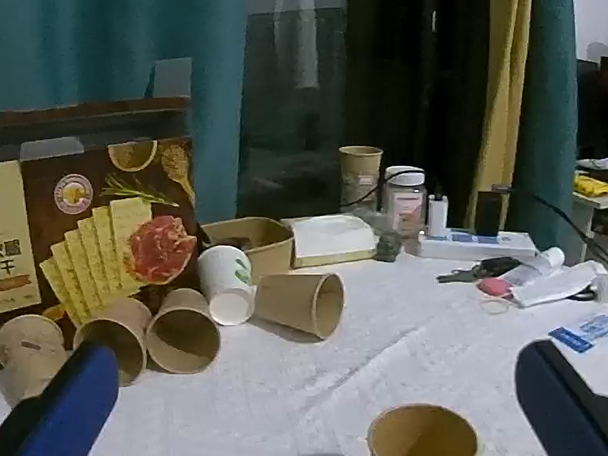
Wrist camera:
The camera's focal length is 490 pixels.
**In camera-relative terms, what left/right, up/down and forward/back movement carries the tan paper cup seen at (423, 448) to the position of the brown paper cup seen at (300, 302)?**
left 92 millimeters, then up 69 millimeters, then forward 204 millimeters

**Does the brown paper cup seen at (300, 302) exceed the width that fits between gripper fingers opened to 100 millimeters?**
no

